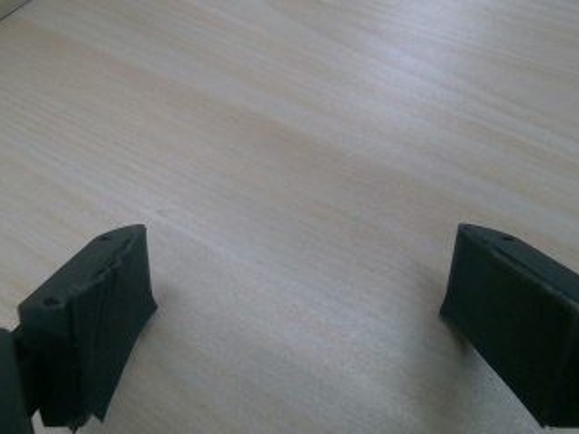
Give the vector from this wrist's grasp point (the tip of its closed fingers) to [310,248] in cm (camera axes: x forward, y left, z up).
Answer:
(0.1, -0.5, -0.1)

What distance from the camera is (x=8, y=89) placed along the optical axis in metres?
0.136

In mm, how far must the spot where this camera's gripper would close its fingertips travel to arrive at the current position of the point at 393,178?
41

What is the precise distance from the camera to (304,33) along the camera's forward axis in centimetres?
15.9

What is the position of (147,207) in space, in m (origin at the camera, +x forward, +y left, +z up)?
(0.117, 0.043, 0.003)

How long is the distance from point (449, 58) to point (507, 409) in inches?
4.84

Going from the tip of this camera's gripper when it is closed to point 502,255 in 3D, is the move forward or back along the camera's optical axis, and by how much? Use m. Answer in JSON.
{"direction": "back", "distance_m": 0.035}

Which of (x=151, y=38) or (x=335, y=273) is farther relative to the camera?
(x=151, y=38)

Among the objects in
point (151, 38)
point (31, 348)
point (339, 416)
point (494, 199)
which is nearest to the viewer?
point (31, 348)

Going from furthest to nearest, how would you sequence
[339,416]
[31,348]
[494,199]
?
1. [494,199]
2. [339,416]
3. [31,348]

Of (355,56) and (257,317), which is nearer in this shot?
(257,317)

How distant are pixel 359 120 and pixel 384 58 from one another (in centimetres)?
3.4

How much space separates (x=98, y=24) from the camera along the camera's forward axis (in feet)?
0.509

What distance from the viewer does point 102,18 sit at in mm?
157

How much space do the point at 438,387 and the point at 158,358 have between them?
70 millimetres

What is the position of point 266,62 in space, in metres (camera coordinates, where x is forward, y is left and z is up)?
(0.150, 0.009, 0.059)

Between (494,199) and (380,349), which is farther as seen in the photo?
(494,199)

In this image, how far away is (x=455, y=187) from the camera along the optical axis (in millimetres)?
127

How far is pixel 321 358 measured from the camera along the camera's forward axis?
10.0cm

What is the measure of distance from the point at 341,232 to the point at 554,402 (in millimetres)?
63

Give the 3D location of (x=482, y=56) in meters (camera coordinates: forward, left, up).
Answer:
(0.158, -0.075, 0.062)

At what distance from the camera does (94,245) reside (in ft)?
0.250

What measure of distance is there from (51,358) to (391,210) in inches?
3.78

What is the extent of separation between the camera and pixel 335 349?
0.101 m

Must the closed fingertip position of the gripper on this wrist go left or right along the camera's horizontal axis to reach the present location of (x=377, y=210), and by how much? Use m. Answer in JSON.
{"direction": "right", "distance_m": 0.026}

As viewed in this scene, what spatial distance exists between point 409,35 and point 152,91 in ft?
0.342

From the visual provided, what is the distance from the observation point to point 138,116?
133 millimetres
